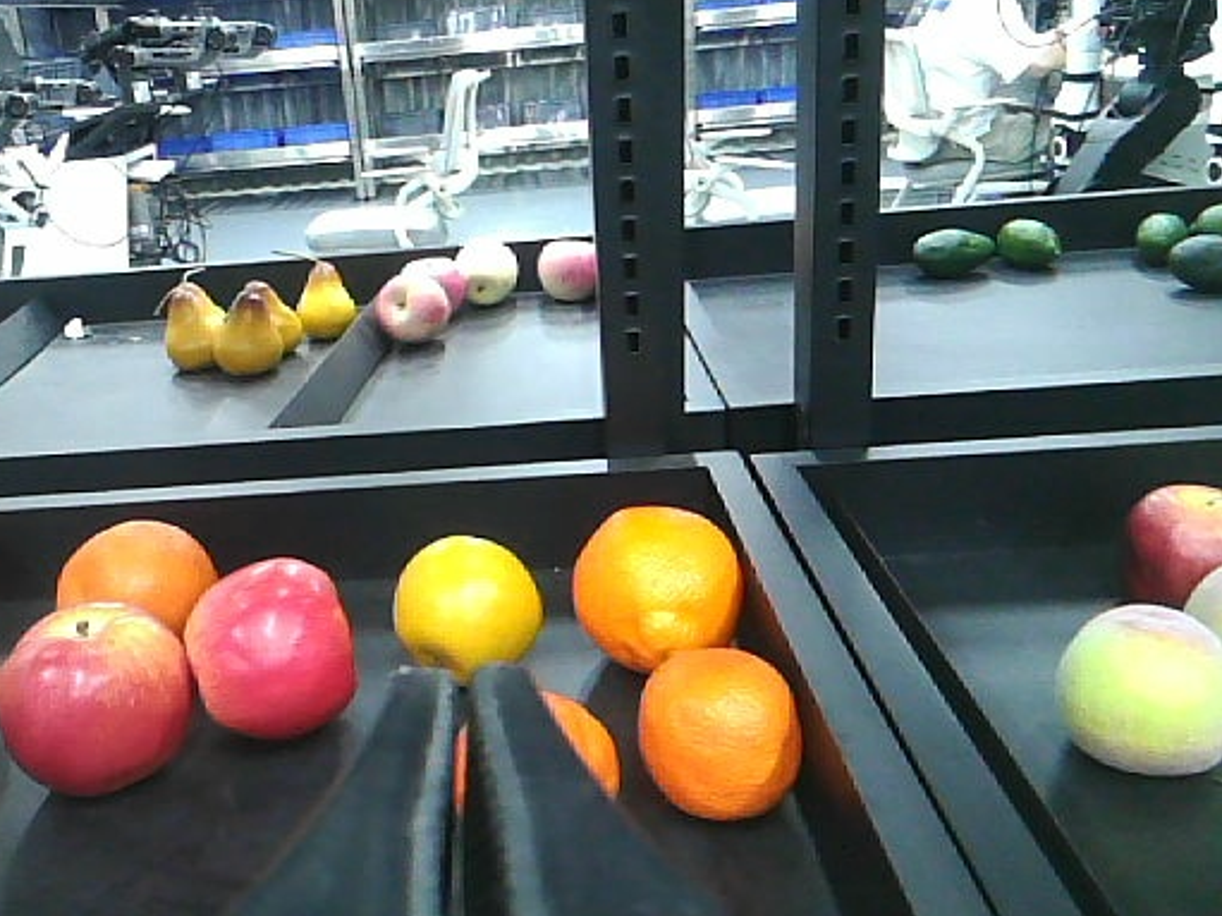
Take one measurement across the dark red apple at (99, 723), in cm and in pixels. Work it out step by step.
True span ≈ 9.2 cm
Edge pixels: (71, 609), (116, 788)
Span in the image = √((116 − 71)² + (788 − 609)²) = 185 px
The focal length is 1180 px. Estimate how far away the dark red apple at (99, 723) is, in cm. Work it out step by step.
Distance = focal length × true span / span in the image = 1180 × 9.2 / 185 = 58.7 cm
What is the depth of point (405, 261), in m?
1.522
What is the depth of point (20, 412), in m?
1.255
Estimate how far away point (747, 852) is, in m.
0.523
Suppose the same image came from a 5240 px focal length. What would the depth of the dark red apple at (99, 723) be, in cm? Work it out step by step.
Distance = focal length × true span / span in the image = 5240 × 9.2 / 185 = 260.6 cm
